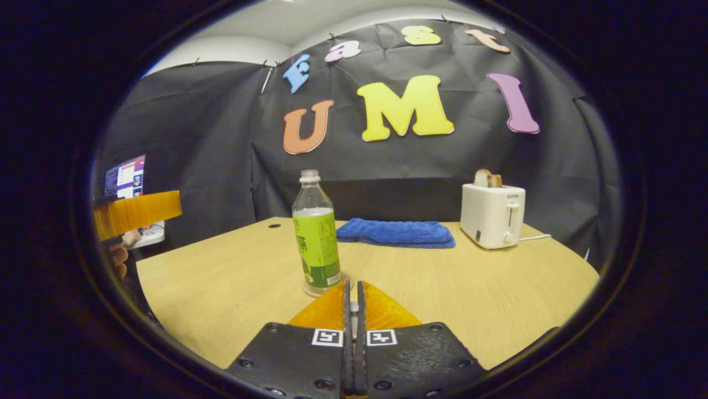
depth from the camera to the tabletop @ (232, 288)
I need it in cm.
24.0 cm
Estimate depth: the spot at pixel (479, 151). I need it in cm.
45.9 cm
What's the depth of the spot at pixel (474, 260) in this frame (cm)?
30.0 cm
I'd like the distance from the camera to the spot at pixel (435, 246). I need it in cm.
39.8 cm
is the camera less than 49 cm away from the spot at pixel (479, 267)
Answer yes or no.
yes
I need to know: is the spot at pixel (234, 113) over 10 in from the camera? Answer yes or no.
yes
